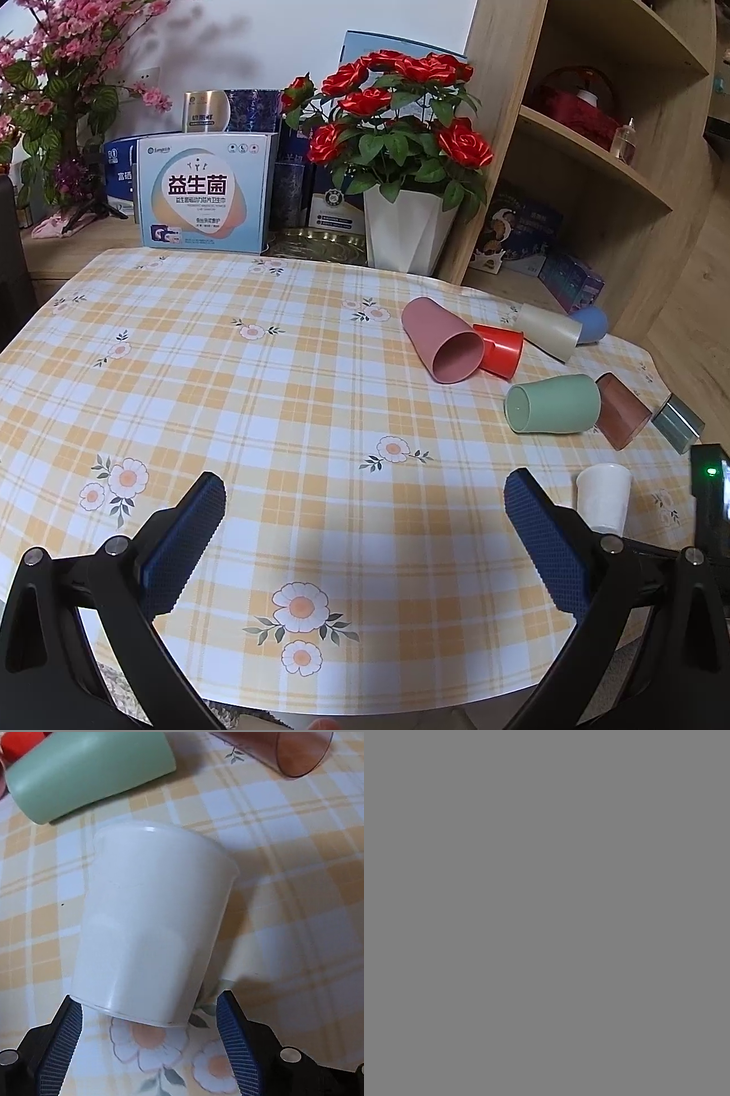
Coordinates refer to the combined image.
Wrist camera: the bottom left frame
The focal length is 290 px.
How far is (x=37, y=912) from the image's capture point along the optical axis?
0.533 ft

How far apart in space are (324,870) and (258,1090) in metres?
0.13

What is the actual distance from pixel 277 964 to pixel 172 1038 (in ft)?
0.20

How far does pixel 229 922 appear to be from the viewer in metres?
0.14

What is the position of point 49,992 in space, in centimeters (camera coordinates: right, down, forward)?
(-7.2, 4.3, 14.0)

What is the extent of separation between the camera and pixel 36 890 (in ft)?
0.56

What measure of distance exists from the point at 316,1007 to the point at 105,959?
0.10 meters

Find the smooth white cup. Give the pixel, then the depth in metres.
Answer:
[151, 920], 0.096 metres

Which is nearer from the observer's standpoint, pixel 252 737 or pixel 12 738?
pixel 252 737

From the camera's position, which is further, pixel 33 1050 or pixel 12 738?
pixel 12 738

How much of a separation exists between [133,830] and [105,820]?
0.329 feet

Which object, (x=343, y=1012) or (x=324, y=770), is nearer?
(x=343, y=1012)

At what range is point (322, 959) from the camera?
131mm

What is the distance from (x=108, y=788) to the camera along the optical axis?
17.1 cm

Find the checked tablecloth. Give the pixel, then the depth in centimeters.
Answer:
(337, 926), 13.7 centimeters

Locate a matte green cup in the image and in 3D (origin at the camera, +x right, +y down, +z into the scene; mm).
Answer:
(90,758), at (-52, -95, 150)

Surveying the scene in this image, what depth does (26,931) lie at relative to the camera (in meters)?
0.16

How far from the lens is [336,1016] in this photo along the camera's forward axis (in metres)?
0.12

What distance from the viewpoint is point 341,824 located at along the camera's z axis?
16.2 centimetres

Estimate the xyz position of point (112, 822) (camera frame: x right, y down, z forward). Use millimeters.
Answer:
(-46, -62, 183)
